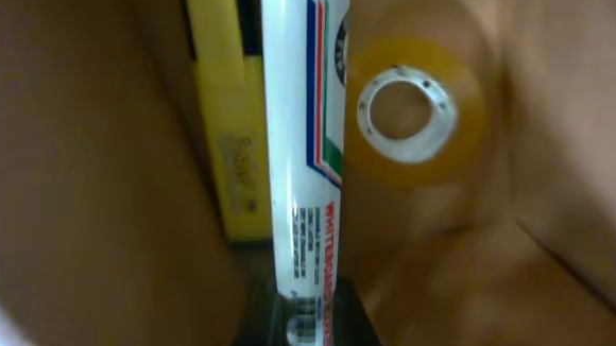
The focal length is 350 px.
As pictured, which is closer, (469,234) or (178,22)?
(178,22)

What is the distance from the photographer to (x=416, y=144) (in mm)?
144

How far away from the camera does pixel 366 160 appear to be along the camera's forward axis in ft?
0.482

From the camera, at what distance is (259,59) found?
0.397 feet

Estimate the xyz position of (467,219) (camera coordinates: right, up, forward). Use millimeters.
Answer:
(76, -22, 164)

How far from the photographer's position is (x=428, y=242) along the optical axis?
16.8 centimetres

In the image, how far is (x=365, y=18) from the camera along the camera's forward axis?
13.0 centimetres

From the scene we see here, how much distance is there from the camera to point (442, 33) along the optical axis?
5.20 inches

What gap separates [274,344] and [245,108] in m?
0.089

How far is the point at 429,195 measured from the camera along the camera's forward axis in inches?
6.24

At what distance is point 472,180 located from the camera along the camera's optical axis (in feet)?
0.512

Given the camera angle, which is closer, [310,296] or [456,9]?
[310,296]

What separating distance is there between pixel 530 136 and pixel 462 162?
1.09 inches

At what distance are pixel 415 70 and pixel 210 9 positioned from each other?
0.076 meters

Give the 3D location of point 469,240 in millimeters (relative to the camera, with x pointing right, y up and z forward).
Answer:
(78, -32, 164)

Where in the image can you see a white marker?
[295,138]

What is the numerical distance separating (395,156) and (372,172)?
0.040ft

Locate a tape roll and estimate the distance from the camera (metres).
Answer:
(404, 113), 0.142 metres

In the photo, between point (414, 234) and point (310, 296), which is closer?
point (310, 296)
